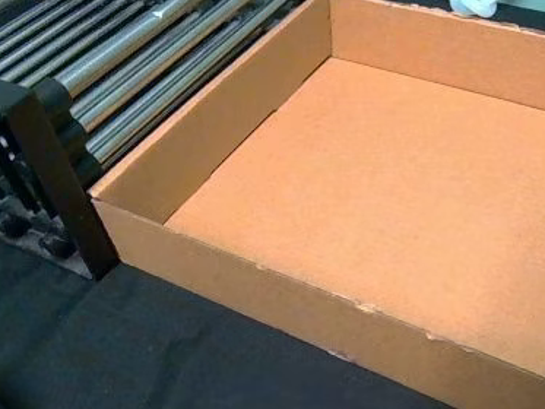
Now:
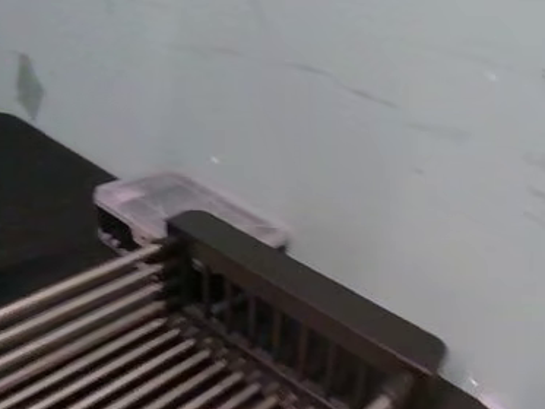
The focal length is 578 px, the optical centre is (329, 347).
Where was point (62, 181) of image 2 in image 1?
out of view
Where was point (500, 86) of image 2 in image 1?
out of view
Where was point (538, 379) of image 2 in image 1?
out of view
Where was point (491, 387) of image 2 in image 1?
out of view
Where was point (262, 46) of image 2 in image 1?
out of view
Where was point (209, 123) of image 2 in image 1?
out of view
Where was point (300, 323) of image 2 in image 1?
out of view
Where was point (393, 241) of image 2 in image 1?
out of view
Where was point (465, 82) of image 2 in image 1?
out of view
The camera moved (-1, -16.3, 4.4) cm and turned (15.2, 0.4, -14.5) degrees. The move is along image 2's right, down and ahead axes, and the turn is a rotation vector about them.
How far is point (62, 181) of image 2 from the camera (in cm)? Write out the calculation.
In image 1: out of view, so can't triangulate
Depth by eye ≈ 61.2 cm
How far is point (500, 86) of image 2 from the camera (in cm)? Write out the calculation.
In image 1: out of view, so can't triangulate
Depth by eye ≈ 31.4 cm
